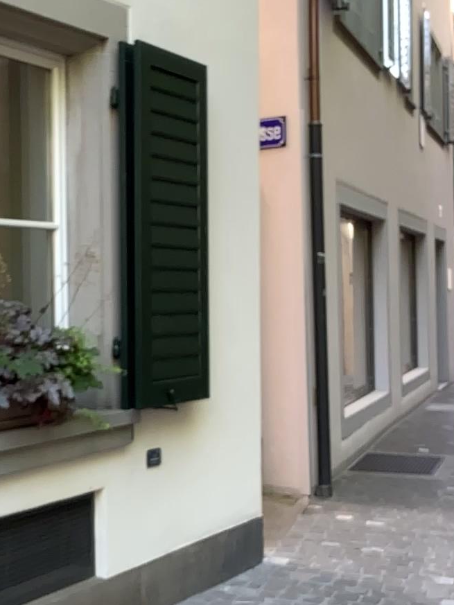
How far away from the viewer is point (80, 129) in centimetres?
455

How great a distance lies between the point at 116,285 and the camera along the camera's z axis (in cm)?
455

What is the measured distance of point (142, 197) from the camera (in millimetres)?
4590

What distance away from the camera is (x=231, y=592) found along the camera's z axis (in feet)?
16.5

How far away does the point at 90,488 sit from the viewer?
447 centimetres

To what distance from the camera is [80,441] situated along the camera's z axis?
13.8ft

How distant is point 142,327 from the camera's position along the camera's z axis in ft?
15.0

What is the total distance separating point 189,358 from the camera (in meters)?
4.88
